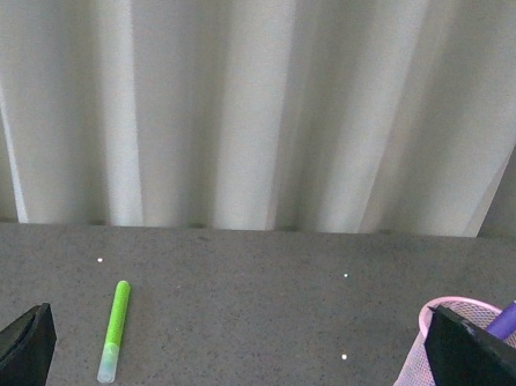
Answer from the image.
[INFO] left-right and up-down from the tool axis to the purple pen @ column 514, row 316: right by 22cm and down by 15cm
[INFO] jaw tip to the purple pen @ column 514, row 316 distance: 32cm
